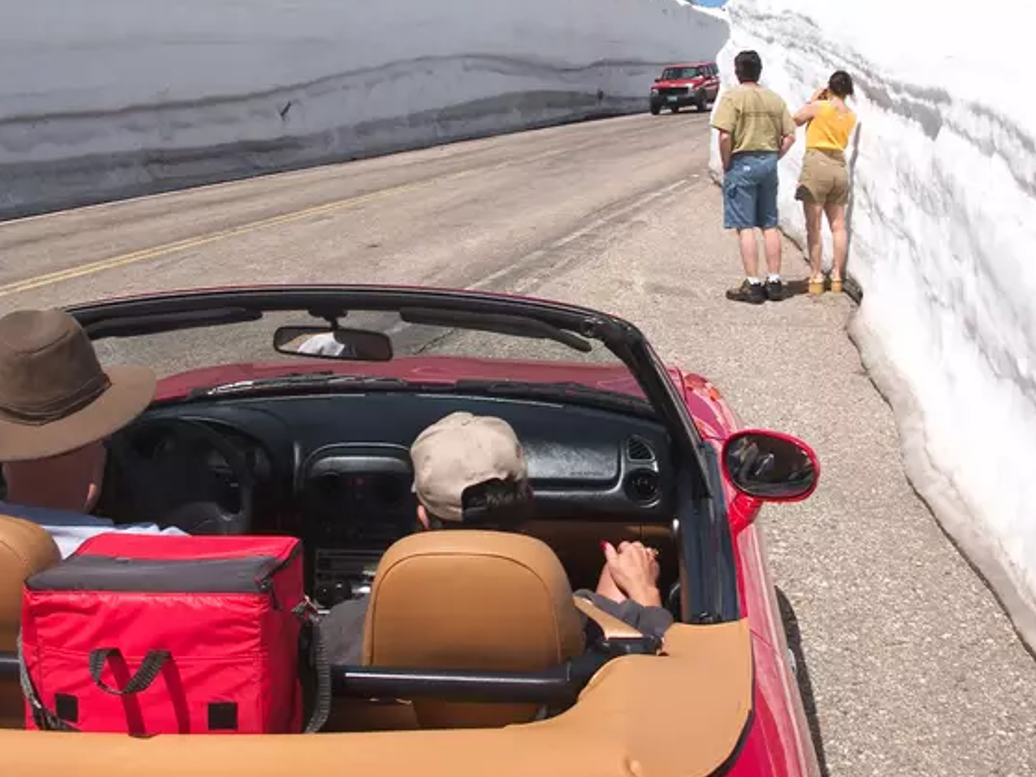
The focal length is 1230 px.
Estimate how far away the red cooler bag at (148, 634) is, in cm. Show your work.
Edges: (20, 634), (304, 634)
Physical span ~ 37.7 cm
Span in pixels = 304 - 20 = 284 px
Depth = focal length * physical span / span in pixels = 1230 * 37.7 / 284 = 163.3 cm
